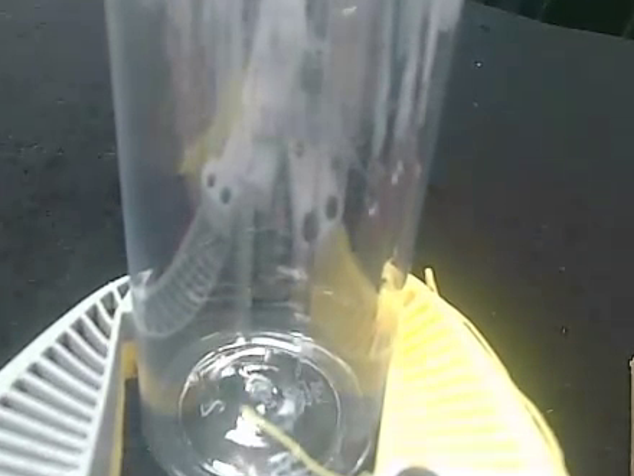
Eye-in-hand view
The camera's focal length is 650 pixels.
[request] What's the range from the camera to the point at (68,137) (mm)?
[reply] Around 298 mm.
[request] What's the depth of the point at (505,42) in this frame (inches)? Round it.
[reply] Around 16 in.
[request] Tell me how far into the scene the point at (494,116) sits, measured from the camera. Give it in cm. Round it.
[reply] It's about 35 cm away.
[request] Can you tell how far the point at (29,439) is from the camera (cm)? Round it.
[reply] 8 cm or so.
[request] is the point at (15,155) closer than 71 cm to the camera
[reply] Yes
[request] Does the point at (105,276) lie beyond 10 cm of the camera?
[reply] Yes
